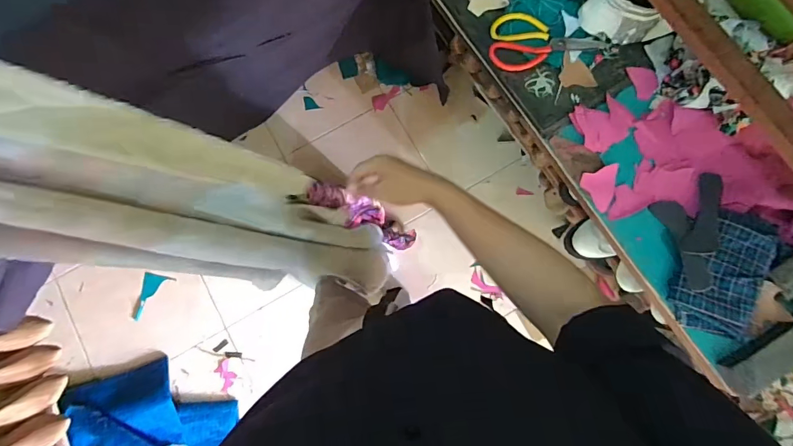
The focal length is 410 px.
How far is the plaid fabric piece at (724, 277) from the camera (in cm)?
67.8
